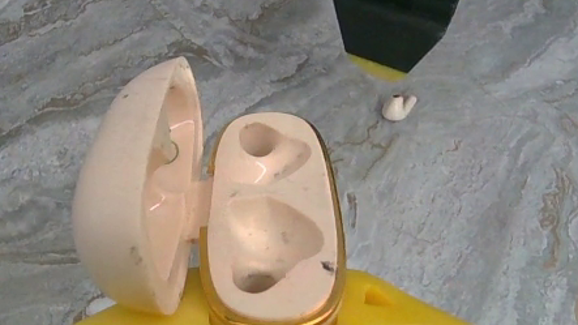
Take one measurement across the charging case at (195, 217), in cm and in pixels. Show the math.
True span: about 4.1 cm
Edge pixels: (85, 161), (342, 292)
Span in pixels = sqrt((342 - 85)^2 + (292 - 161)^2) = 288 px
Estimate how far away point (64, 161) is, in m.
0.319
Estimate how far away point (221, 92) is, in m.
0.364
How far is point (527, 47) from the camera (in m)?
0.410
